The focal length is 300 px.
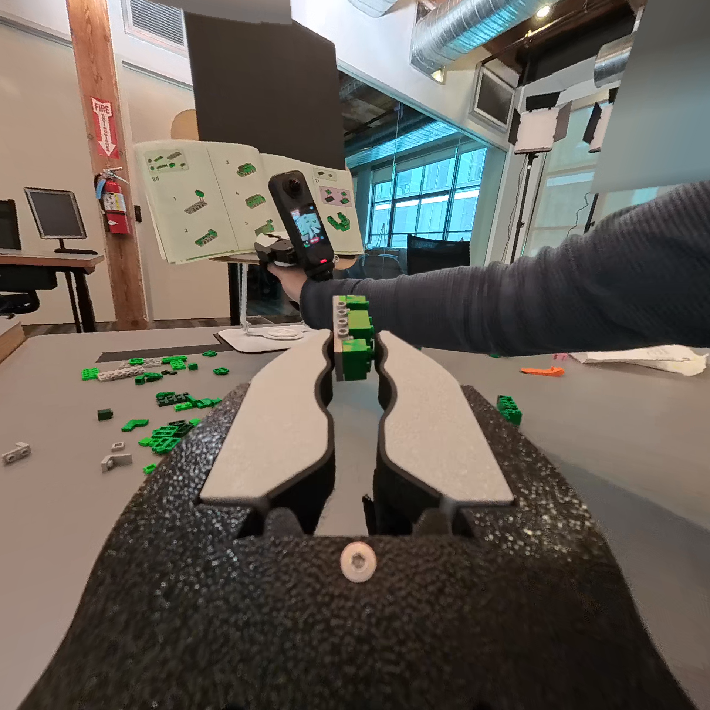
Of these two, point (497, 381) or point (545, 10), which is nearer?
point (497, 381)

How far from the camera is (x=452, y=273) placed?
32.6 centimetres

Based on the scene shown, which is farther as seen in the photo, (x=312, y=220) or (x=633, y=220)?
(x=312, y=220)

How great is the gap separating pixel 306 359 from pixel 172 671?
0.257 ft

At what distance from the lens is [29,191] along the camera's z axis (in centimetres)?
196.5

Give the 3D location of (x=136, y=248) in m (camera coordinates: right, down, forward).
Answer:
(-1.520, -0.740, 2.074)

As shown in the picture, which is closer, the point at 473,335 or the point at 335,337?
the point at 335,337

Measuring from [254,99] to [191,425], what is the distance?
0.57 metres

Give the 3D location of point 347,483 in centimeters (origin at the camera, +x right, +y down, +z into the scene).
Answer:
(-0.6, 10.0, 23.1)

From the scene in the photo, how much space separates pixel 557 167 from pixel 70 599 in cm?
514.5

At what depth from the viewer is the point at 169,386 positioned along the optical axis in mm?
367

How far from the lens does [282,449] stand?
0.241 ft

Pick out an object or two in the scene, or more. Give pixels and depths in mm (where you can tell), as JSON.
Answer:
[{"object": "grey table", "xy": [57, 537], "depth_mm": 170}, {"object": "grey sleeve", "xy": [499, 303], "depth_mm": 284}, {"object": "small lego assembly", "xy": [355, 338], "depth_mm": 132}, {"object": "open instruction booklet", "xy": [246, 199], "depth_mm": 477}, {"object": "green brick", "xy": [509, 409]}]

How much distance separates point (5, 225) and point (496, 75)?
4.68 m

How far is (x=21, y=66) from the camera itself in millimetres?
2363

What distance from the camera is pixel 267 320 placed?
3424 millimetres

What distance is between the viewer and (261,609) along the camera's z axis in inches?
1.74

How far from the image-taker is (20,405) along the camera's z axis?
29.9cm
